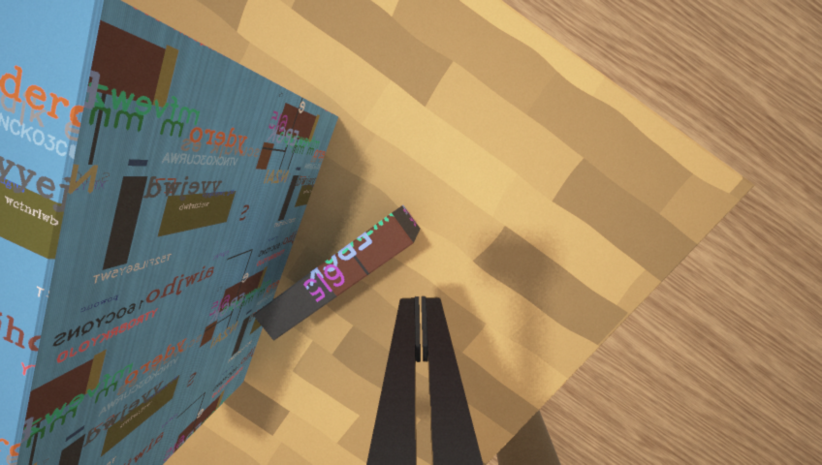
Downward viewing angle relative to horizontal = 78 deg
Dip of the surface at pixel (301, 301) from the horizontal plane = 0 deg
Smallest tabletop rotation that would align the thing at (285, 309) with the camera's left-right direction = 36 deg
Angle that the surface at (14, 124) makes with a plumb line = 90 deg
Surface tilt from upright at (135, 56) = 0 deg
